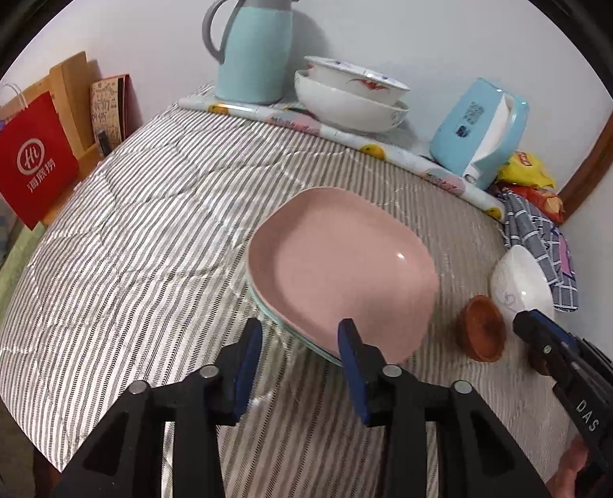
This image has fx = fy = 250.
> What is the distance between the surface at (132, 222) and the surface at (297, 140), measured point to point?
about 24.2 cm
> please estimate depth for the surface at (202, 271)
about 19.1 cm
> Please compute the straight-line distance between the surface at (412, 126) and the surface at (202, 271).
about 50.7 cm
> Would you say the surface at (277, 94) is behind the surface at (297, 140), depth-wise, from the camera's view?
yes
